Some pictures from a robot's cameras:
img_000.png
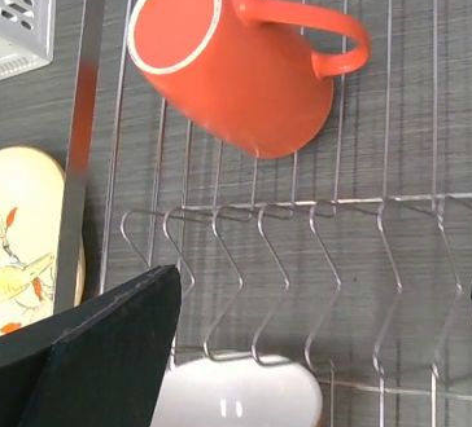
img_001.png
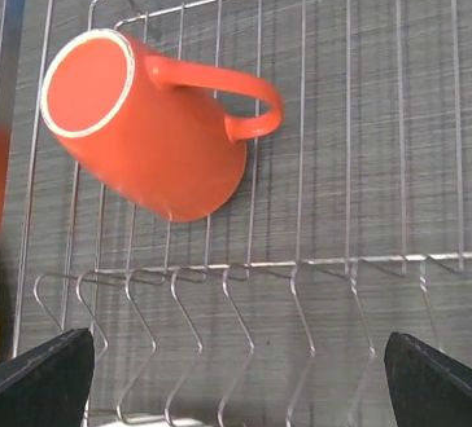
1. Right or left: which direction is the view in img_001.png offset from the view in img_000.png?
Right.
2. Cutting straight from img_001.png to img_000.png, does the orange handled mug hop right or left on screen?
Right.
